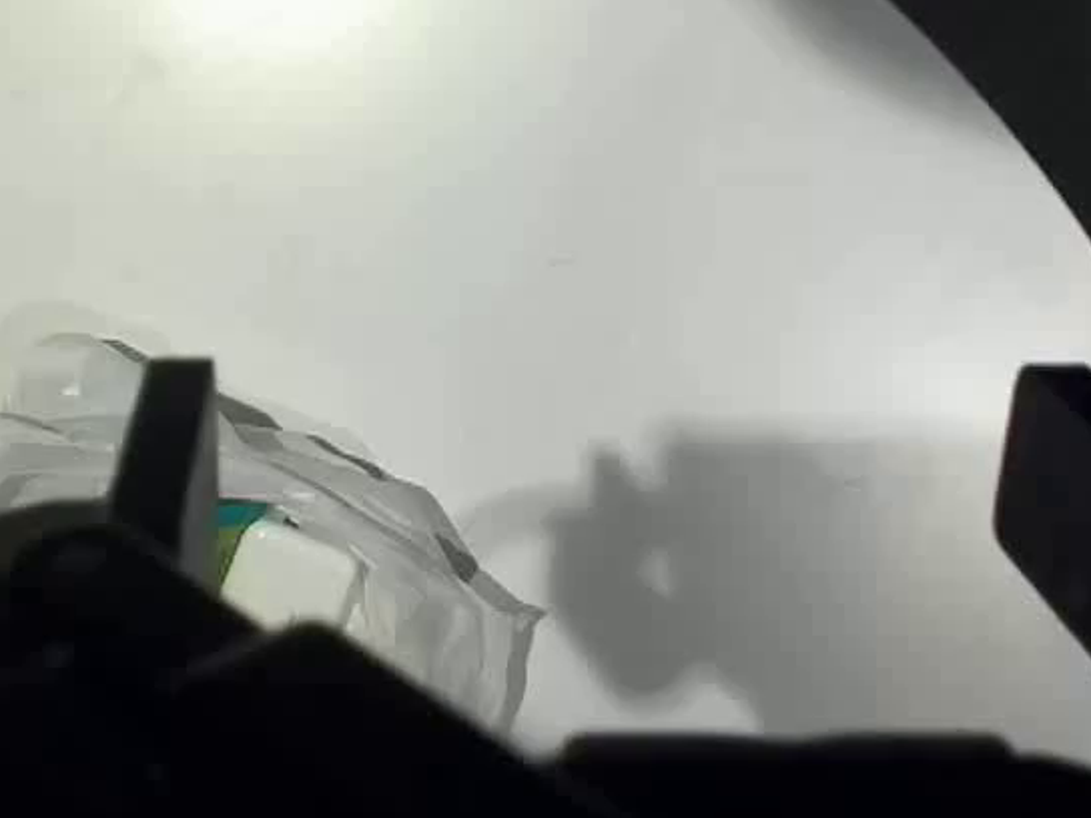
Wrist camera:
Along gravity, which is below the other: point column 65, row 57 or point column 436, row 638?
point column 65, row 57
